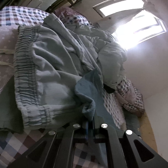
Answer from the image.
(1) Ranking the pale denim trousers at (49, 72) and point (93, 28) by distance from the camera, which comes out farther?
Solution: Point (93, 28) is the farther one.
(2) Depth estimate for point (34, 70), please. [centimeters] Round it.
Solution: Somewhere near 14 cm.
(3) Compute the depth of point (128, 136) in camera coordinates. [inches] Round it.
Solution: 2 in from the camera.
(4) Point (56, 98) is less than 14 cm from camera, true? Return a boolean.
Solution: false
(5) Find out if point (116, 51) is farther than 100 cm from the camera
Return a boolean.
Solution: false
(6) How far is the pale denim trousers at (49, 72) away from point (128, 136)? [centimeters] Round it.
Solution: Roughly 18 cm.
